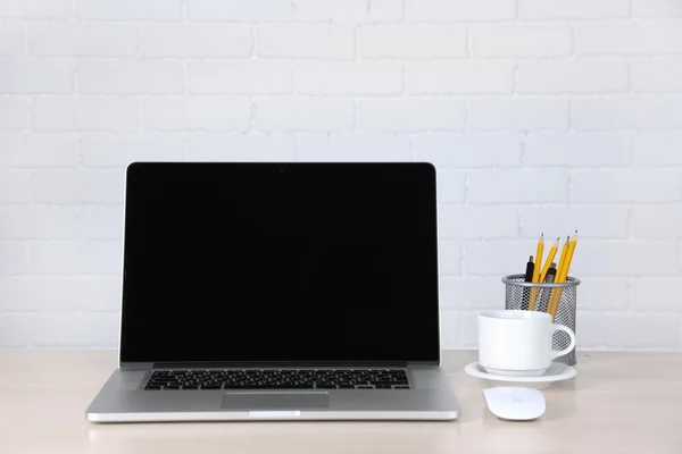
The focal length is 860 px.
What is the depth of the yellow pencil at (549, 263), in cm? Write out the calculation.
Edges: (558, 238), (540, 281)
True size across the view ≈ 7.5 cm
Size in the image = sqrt((558 - 540)^2 + (281 - 238)^2) = 47 px
Distance = focal length * true size / size in the image = 860 * 7.5 / 47 = 137.2 cm
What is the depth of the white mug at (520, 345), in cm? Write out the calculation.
Edges: (477, 341), (575, 341)
True size across the view ≈ 13.7 cm
Size in the image = 575 - 477 = 98 px
Distance = focal length * true size / size in the image = 860 * 13.7 / 98 = 120.2 cm
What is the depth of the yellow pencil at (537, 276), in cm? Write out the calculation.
Edges: (542, 234), (532, 310)
True size across the view ≈ 12.4 cm
Size in the image = sqrt((542 - 532)^2 + (310 - 234)^2) = 77 px
Distance = focal length * true size / size in the image = 860 * 12.4 / 77 = 138.5 cm
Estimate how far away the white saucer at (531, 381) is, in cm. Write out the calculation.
Edges: (467, 373), (576, 373)
True size across the view ≈ 15.5 cm
Size in the image = 576 - 467 = 109 px
Distance = focal length * true size / size in the image = 860 * 15.5 / 109 = 122.3 cm
